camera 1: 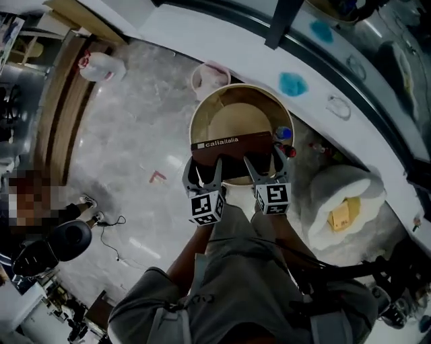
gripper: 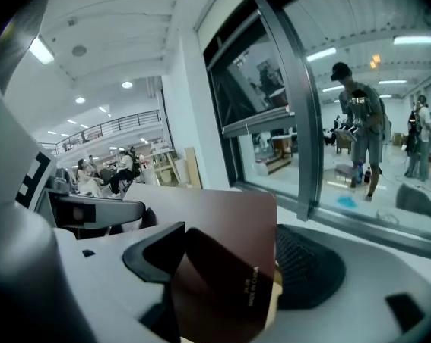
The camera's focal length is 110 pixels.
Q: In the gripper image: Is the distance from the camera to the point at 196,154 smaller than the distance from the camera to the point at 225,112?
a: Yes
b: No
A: b
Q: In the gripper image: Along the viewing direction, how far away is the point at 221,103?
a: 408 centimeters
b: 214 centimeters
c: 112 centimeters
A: c
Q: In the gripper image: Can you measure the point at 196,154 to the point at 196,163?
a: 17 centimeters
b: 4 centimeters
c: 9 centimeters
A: a
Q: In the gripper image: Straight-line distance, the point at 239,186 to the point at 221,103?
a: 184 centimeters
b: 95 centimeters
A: b
